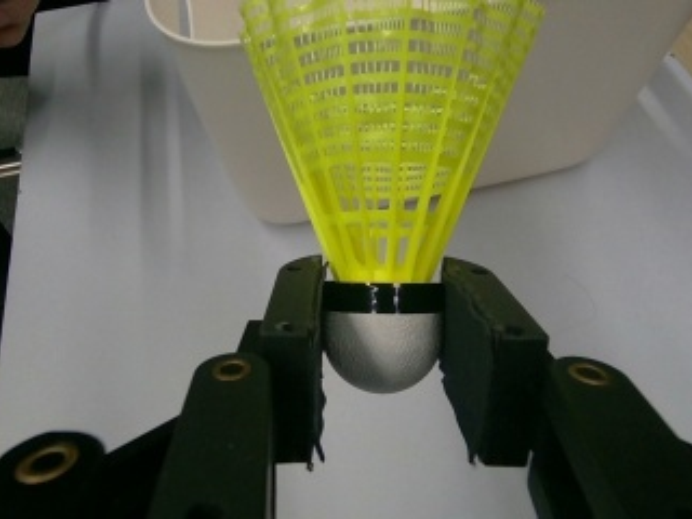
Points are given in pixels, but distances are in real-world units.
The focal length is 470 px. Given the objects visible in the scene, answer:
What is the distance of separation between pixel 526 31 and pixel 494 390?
63 mm

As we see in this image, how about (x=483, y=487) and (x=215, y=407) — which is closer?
(x=215, y=407)

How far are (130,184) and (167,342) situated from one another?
12.7 centimetres

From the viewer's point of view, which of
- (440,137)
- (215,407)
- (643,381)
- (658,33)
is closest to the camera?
(215,407)

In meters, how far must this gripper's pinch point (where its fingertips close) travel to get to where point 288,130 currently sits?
0.042

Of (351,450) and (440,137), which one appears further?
(351,450)

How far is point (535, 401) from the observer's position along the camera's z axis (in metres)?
0.073

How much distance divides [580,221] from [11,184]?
1.323 meters

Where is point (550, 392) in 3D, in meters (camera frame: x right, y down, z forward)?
(0.029, 0.019, 0.068)

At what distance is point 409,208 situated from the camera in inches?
3.48

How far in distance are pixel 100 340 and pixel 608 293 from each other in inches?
11.99

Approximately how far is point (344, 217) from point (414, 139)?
0.062 feet

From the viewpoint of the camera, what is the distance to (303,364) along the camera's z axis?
0.072 m

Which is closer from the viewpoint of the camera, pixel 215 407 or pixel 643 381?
pixel 215 407

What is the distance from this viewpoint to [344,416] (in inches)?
9.94

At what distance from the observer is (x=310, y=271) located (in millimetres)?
95

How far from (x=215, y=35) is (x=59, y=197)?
0.521 ft

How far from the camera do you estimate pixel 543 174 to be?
1.054 ft

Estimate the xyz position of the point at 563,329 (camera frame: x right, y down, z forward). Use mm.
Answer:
(124, 40, 271)

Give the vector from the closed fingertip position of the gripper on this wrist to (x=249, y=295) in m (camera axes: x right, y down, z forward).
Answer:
(-0.065, 0.016, 0.176)

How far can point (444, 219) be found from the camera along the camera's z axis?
0.090 m

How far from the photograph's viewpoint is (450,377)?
9.0cm

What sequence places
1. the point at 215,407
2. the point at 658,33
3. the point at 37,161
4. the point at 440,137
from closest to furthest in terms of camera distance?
the point at 215,407 → the point at 440,137 → the point at 658,33 → the point at 37,161

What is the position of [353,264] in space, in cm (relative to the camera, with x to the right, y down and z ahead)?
(0.1, 0.1, 9.2)

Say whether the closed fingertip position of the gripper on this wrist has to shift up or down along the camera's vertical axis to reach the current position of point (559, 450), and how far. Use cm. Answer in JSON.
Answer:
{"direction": "down", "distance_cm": 2.0}

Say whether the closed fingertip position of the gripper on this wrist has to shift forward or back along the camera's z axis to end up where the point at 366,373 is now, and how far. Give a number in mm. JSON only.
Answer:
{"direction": "back", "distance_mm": 23}

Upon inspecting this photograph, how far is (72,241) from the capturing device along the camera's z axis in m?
0.312
